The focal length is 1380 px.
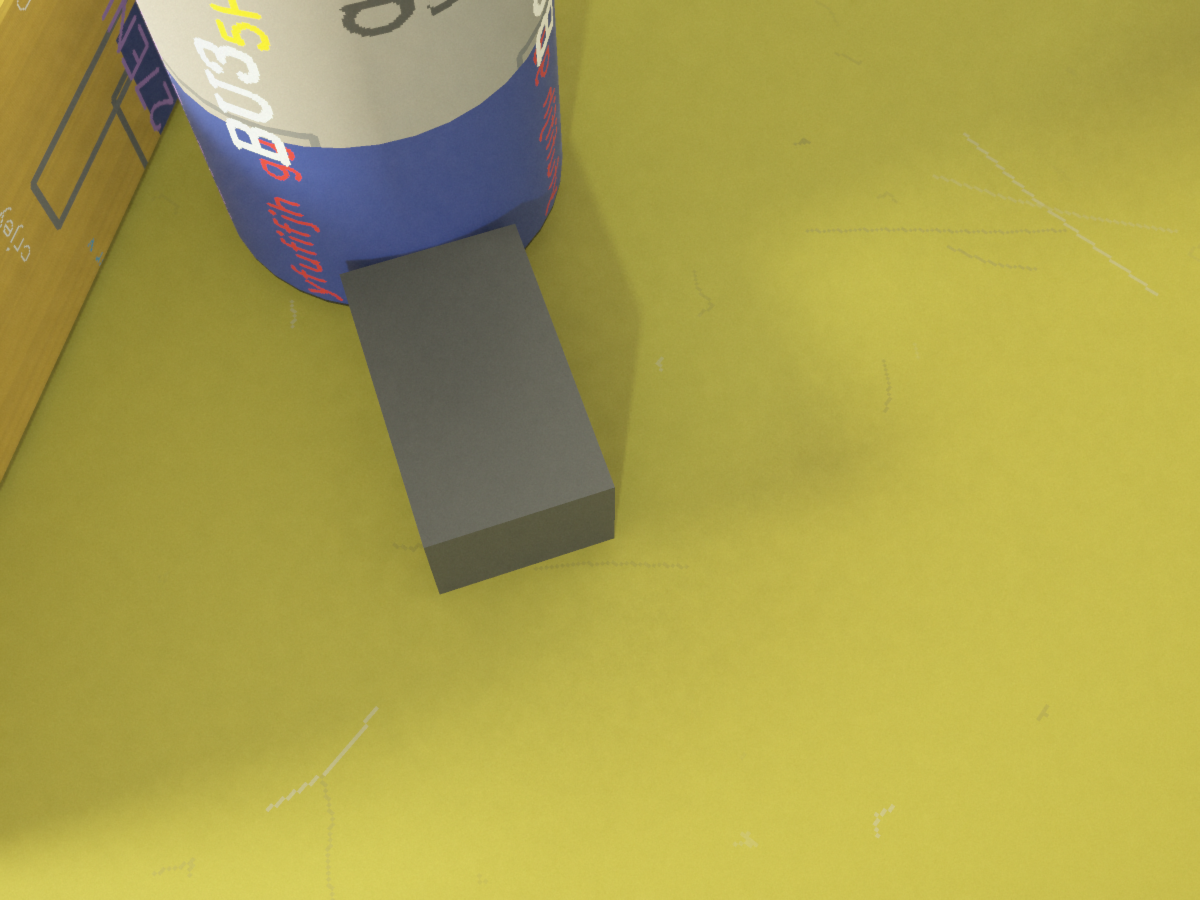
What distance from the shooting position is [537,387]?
228 millimetres

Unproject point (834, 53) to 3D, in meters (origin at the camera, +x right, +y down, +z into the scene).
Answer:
(0.049, -0.082, 0.286)

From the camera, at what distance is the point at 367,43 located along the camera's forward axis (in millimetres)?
193

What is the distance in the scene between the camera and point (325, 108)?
0.204 meters

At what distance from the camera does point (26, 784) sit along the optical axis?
0.732ft

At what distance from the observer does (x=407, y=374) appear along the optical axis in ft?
0.752

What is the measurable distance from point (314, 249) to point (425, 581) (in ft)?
0.200

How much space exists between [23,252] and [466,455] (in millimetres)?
85

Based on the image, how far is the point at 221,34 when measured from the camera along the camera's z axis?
193 millimetres

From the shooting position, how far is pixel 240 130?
0.702ft

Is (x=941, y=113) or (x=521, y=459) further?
(x=941, y=113)

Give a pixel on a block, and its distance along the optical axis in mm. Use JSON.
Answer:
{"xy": [480, 408], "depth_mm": 226}

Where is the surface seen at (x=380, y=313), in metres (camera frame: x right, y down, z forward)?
(-0.037, -0.023, 0.234)

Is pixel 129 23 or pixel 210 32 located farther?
pixel 129 23

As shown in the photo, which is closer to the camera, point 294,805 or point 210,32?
point 210,32

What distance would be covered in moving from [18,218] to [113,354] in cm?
3.4

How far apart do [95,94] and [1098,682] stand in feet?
0.664

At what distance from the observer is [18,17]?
0.219 meters
